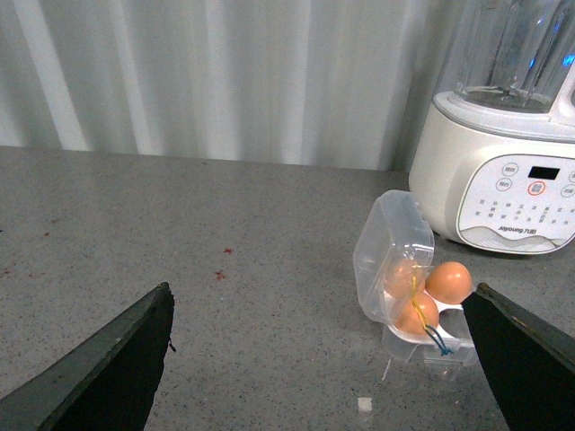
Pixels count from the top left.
hmm, the egg located at (447, 283)... left of my hand or right? Reply in plain English. Answer: Relative to my fingers, the egg located at (447, 283) is on my right.
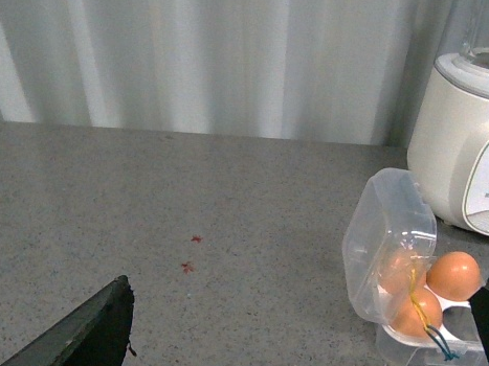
hmm, the egg located at (452, 276)... left of my hand or right? Reply in plain English. Answer: Relative to my fingers, the egg located at (452, 276) is on my right.
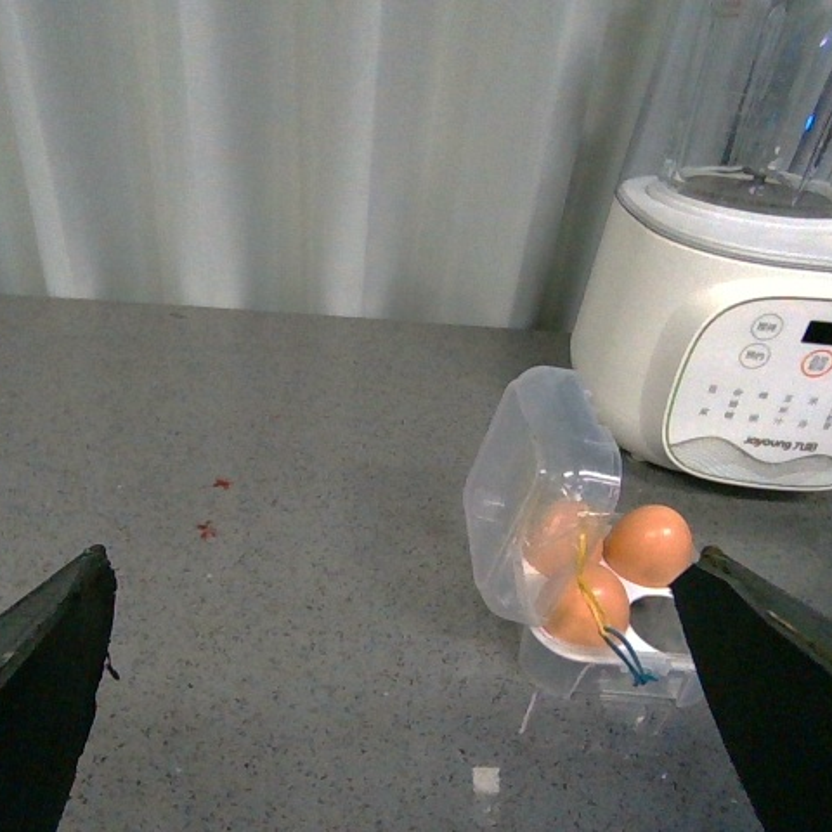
hmm, the egg located at (649, 546)... left of my hand or right? Reply in plain English. Answer: Relative to my fingers, the egg located at (649, 546) is on my right.
